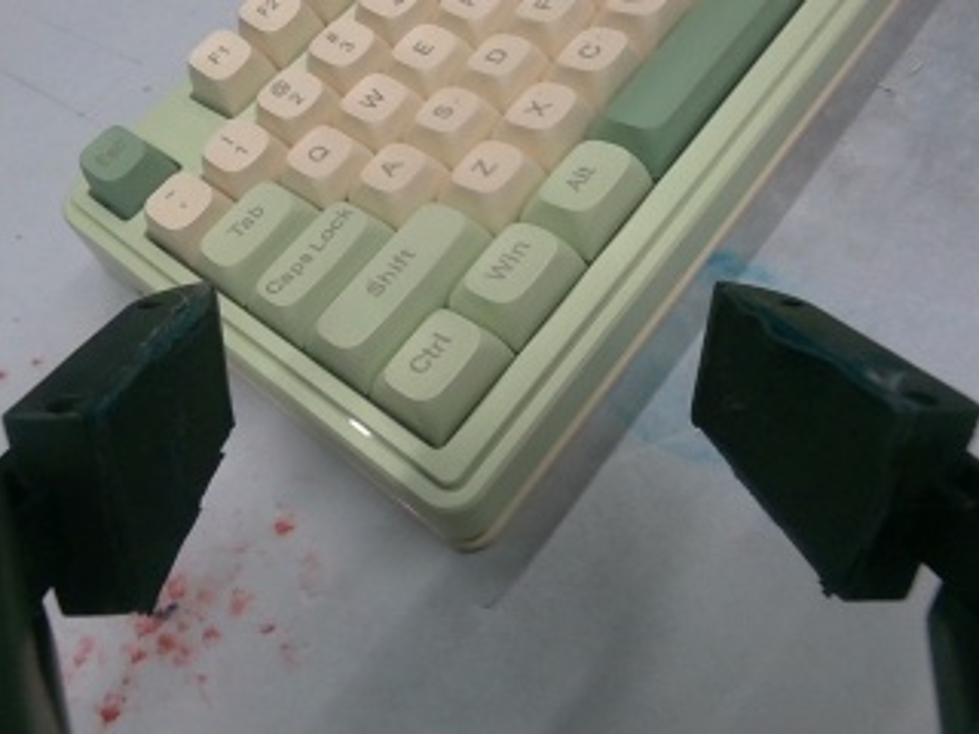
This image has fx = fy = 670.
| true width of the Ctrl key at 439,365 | 0.8 in |
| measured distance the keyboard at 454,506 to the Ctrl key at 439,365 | 1.0 in |
